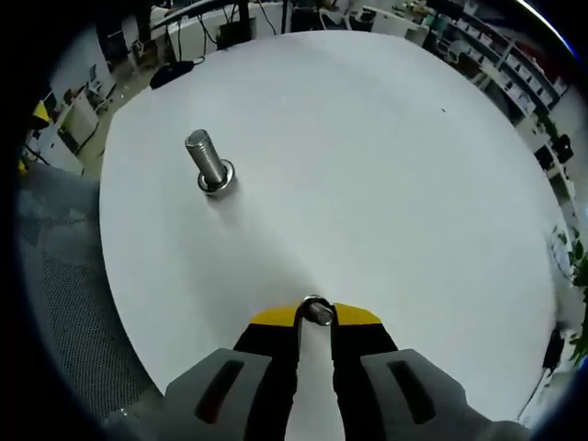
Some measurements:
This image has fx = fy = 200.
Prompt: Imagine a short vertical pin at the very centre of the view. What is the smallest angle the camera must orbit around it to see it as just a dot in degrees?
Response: 21

